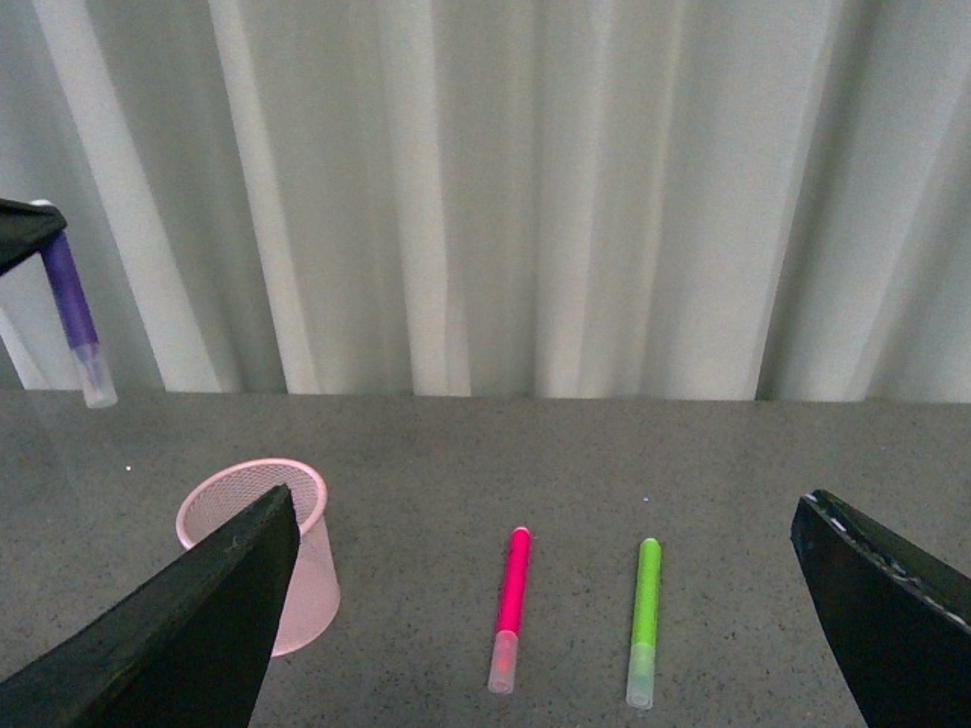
Input: Report the horizontal and vertical correction that brings the gripper in line with the green marker. I need it in centimetres. Number only. Count right and down as positive.
Output: (10.9, 27.1)
Input: How far should I advance the hand so its fingertips are level with the green marker (centimetres)? Number only.
Output: 23.3
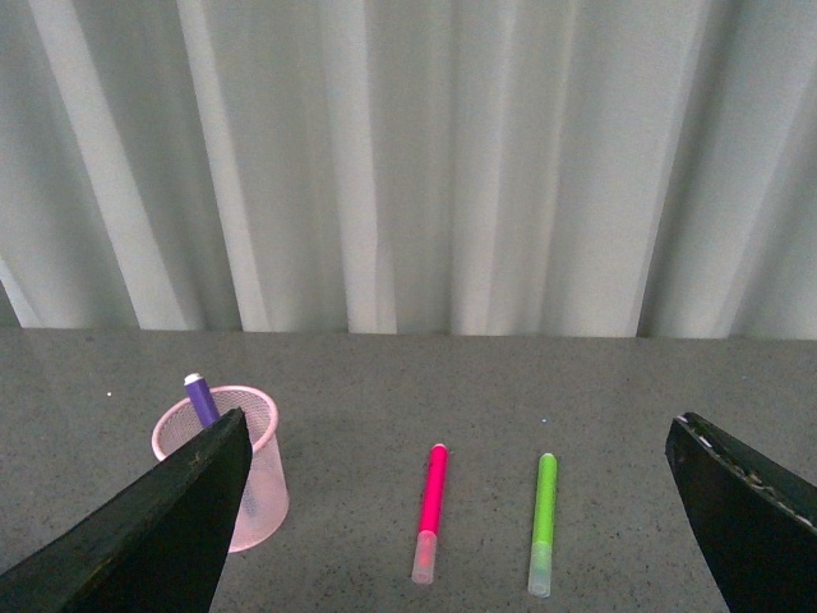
Input: Report the horizontal and vertical correction that brings the gripper in line with the green marker. I need it in centimetres. Number only. Count right and down as positive.
Output: (10.6, 26.9)
Input: How far should I advance the hand so its fingertips are level with the pink pen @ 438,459 (centimetres)? Number only.
Output: 24.8
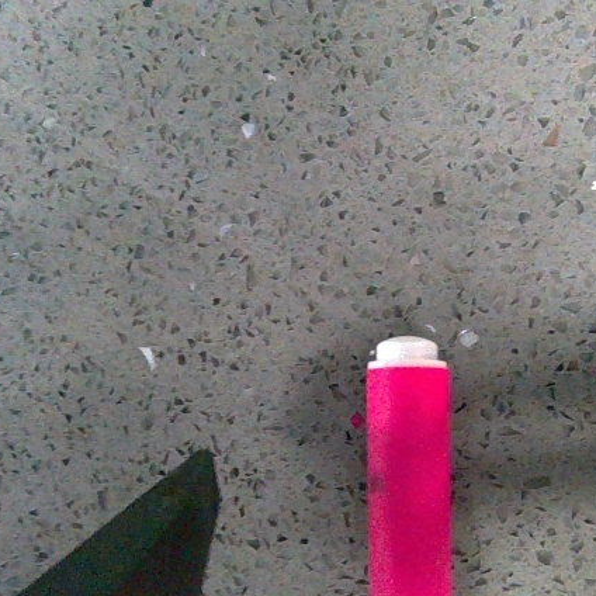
Input: Report the horizontal and vertical correction that brings the gripper in line with the pink pen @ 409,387. I need it in centimetres. Number only. Count right and down as positive.
Output: (0.0, -1.3)
Input: How far should I advance the hand so its fingertips are level with the pink pen (centimetres)? Number only.
Output: 0.7
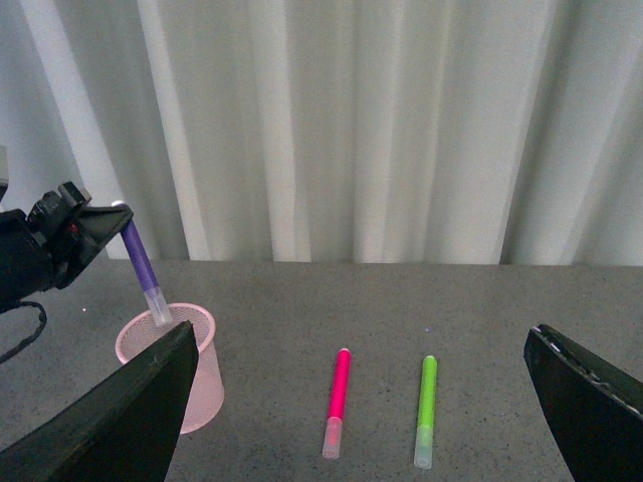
Input: How far should I advance the hand so its fingertips are level with the purple pen @ 155,298 (centimetres)? Number only.
Output: 20.5
